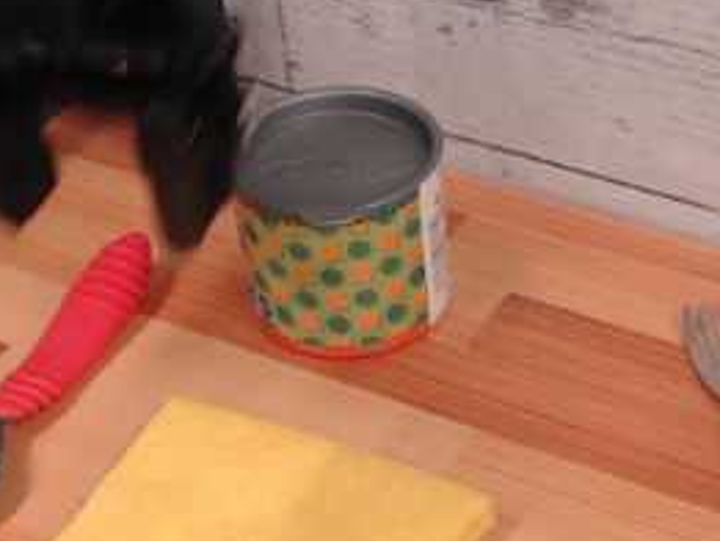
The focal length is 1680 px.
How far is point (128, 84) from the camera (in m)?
0.432
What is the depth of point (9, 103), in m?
0.461
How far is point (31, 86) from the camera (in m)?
0.440
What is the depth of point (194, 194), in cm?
43.9
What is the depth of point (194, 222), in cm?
44.7
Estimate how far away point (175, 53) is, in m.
0.413
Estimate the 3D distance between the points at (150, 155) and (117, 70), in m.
0.025
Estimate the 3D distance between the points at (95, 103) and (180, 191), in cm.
3.2
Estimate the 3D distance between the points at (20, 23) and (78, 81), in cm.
2.3
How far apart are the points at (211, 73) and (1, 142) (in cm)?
7.1
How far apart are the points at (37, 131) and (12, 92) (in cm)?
3.2
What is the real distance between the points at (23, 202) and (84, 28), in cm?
7.7
